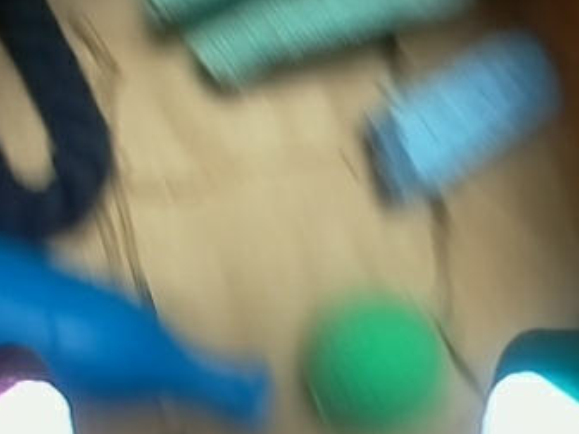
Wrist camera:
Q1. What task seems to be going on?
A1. Picking up scattered objects

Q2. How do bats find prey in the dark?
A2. Many bats find prey in the dark by using echolocation.

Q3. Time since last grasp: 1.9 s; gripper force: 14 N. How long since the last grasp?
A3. It has been 1.9 s since the last grasp.

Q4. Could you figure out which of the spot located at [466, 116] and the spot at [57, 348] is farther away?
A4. the spot located at [466, 116]

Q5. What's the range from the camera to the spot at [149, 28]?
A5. 17.6 centimeters

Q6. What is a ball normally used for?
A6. A ball is normally used for playing games.

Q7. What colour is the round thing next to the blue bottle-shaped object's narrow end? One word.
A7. Green

